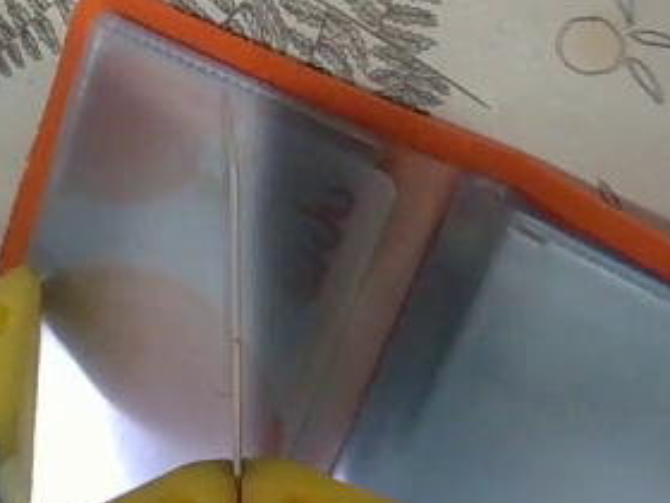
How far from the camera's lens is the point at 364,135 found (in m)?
0.139

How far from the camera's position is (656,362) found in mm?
132

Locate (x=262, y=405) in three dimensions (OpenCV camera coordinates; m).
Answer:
(-0.012, 0.025, 0.156)

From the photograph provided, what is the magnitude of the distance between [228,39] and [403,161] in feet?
0.113

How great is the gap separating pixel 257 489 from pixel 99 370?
0.089m

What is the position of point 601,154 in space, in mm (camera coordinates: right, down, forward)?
(37, -14, 133)

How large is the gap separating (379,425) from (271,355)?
20mm

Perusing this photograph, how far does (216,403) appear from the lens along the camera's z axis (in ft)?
0.523

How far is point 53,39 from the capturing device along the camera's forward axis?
6.18 inches

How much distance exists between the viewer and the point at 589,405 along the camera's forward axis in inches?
5.41

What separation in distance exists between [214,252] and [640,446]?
6.8cm

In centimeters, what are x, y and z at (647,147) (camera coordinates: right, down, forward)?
(4.2, -1.4, 13.1)

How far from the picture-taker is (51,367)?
0.558 ft

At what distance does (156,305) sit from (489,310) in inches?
2.19

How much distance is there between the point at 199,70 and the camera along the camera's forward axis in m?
0.147

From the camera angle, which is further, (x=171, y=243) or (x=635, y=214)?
(x=171, y=243)

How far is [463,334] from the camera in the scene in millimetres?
141

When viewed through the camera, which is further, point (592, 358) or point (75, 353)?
point (75, 353)

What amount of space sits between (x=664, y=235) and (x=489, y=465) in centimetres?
4.2

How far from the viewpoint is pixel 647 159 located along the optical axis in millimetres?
131
